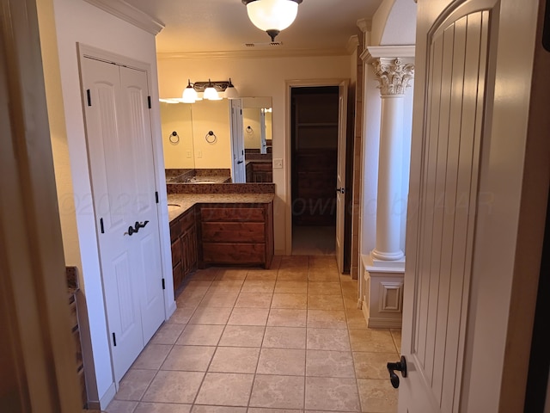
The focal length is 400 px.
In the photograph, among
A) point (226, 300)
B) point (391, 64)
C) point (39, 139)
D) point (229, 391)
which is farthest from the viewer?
point (226, 300)

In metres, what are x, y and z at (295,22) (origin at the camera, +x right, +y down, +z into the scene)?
(0.17, -1.51, 3.27)

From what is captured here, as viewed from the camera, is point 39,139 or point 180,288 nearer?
point 39,139

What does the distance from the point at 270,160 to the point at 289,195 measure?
487 millimetres

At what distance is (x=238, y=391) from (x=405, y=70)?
2530mm

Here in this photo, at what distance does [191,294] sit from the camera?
3900 millimetres

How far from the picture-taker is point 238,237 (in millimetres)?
4414

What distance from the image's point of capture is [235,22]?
3213 mm

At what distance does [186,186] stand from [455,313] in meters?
4.32

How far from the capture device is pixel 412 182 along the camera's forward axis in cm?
120

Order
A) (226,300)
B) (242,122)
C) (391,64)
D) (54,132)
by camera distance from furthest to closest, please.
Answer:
(242,122) > (226,300) > (391,64) > (54,132)

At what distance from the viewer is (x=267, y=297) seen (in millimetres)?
3832

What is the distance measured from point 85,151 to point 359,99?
2.55 m

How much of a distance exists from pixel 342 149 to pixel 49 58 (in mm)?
2906

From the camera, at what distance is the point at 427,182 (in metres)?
1.04

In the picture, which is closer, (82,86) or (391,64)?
(82,86)

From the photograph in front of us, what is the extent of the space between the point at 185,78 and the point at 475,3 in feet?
14.2

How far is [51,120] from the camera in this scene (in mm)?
2016

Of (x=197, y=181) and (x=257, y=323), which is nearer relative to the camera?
(x=257, y=323)

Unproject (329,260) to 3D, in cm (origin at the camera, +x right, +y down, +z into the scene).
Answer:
(67, 66, 485)

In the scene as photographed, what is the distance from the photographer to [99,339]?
7.65ft

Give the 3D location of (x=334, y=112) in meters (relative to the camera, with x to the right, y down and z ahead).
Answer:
(0.95, -1.50, 6.31)

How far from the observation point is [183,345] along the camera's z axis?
301 cm
